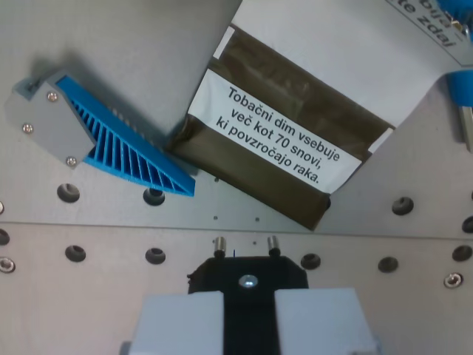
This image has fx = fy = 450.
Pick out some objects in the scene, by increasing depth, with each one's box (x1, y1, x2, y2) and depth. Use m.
1. blue ribbed plastic finger: [57, 76, 195, 196], 0.330 m
2. brown tobacco pouch: [167, 27, 392, 229], 0.337 m

